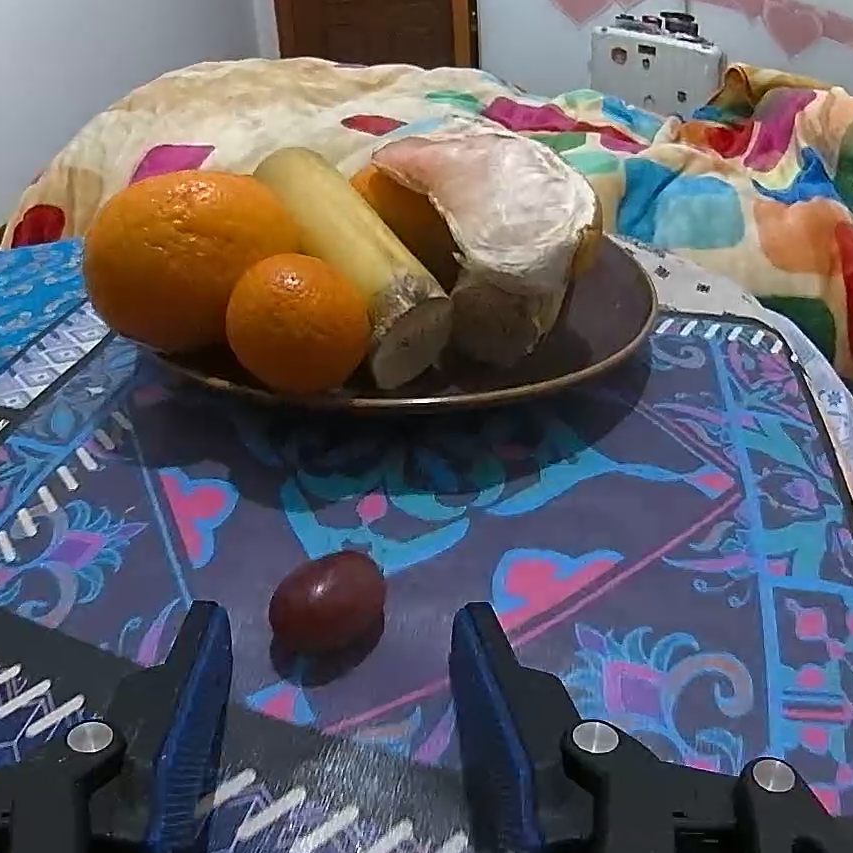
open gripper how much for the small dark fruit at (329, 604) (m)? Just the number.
0.024

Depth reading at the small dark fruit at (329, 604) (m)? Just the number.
0.117

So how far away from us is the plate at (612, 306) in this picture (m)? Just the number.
0.197

